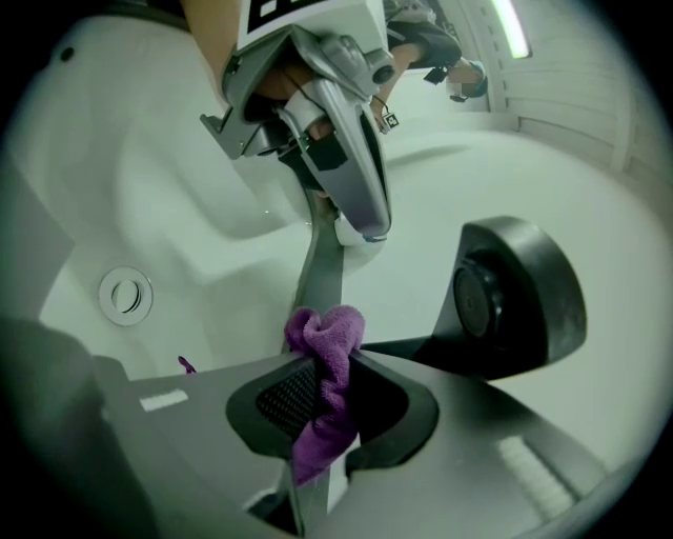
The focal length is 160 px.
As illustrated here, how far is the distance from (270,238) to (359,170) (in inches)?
6.83

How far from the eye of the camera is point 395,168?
59.2cm

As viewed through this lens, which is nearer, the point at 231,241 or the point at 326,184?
the point at 326,184

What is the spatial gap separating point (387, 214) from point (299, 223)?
0.517ft

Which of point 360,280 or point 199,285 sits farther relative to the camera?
point 360,280

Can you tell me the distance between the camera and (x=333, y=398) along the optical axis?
0.264 ft

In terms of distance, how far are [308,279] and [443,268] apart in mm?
207

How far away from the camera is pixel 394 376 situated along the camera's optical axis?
0.063 m

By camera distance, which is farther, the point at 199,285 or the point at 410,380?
the point at 199,285

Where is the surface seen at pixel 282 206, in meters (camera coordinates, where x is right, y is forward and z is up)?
(-0.091, 0.242, 0.099)

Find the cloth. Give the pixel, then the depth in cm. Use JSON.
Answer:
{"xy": [328, 362], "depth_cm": 8.8}

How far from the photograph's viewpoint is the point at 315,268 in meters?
0.192

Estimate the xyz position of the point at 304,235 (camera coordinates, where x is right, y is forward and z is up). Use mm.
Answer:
(-49, 228, 48)

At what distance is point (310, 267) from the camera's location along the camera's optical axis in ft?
0.588

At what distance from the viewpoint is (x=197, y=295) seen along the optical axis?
14.6 cm

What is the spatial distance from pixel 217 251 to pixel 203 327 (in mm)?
98

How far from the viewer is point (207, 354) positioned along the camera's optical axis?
5.07 inches

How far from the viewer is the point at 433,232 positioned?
0.941 ft
